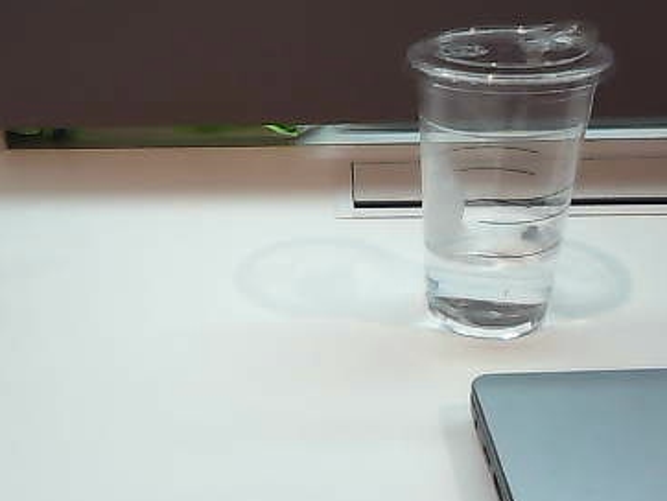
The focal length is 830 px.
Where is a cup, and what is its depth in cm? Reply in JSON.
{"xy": [505, 93], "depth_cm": 37.2}
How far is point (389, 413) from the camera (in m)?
0.39
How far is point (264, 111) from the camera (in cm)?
70.6
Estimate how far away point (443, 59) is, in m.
0.39
